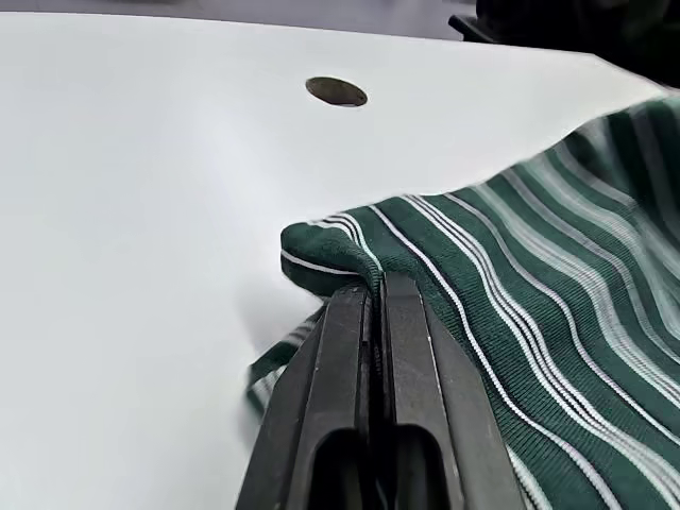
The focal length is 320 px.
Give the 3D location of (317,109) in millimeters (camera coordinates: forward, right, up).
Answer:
(304, -32, 154)

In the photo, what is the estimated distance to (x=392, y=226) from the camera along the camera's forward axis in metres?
0.123

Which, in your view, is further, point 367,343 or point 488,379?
point 488,379

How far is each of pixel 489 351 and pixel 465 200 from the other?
8.1 centimetres

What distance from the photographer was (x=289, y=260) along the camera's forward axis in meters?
0.109

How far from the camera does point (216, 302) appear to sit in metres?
0.154

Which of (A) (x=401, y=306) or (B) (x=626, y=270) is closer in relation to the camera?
(A) (x=401, y=306)

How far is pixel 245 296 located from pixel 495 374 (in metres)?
0.115

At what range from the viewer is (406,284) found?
3.36 inches

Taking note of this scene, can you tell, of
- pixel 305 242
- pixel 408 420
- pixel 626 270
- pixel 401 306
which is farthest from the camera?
pixel 626 270

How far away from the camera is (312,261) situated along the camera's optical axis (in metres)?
0.103

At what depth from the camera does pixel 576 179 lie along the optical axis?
0.626 feet

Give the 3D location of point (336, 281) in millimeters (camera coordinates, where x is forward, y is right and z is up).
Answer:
(100, -5, -2)

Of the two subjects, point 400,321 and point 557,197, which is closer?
point 400,321

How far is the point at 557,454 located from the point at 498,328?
40 millimetres

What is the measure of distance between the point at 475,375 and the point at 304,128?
0.886ft

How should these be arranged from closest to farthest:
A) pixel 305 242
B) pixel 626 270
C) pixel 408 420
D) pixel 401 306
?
pixel 408 420 < pixel 401 306 < pixel 305 242 < pixel 626 270

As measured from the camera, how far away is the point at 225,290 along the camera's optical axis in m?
0.159

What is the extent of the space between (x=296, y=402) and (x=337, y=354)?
12 mm

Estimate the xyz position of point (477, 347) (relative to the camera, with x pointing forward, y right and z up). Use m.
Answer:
(0.108, 0.043, -0.025)

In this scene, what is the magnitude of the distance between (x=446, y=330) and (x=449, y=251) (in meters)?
0.067

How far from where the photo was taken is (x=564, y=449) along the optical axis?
9.7 centimetres

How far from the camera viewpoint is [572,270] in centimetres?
16.2
